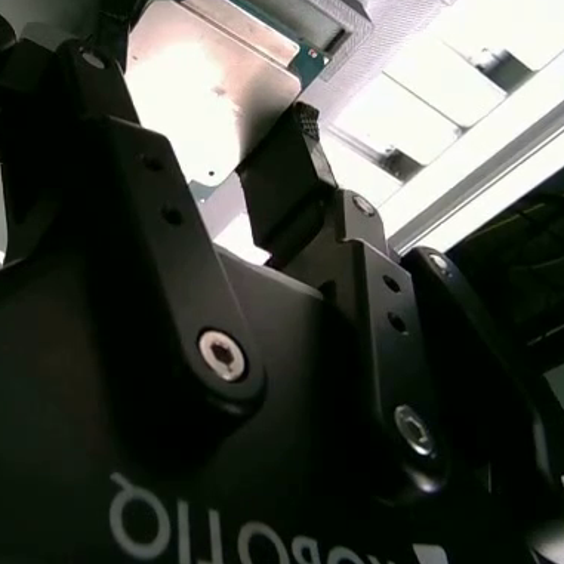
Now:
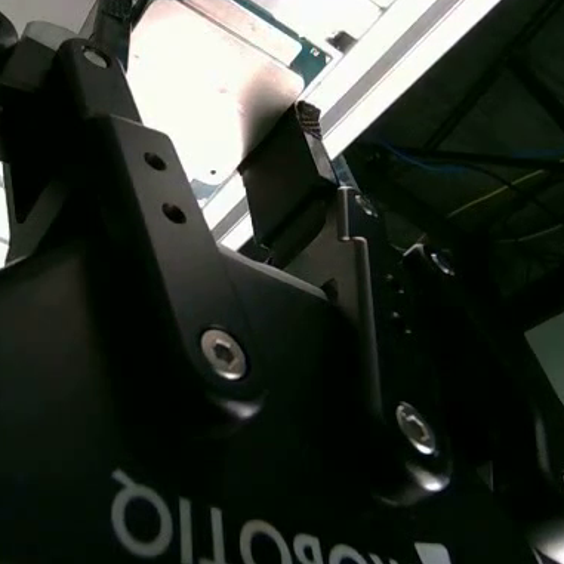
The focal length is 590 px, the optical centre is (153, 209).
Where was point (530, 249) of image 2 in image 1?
[544, 277]
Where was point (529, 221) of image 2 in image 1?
[543, 249]
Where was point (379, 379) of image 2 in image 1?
on the gripper
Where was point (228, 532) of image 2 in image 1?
on the gripper
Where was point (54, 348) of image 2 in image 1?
on the gripper
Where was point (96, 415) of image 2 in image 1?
on the gripper
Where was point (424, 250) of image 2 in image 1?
on the gripper
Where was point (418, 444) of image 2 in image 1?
on the gripper
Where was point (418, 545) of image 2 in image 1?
on the gripper
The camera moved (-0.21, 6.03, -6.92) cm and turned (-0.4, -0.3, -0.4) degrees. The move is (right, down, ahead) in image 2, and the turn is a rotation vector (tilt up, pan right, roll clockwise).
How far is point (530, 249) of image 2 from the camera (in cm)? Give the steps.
Match in image 1: (544, 277)
Lens distortion: too large to triangulate
Depth by eye ≈ 146.5 cm
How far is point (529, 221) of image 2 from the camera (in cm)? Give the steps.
Match in image 1: (543, 249)
Lens distortion: too large to triangulate
Depth by eye ≈ 140.6 cm
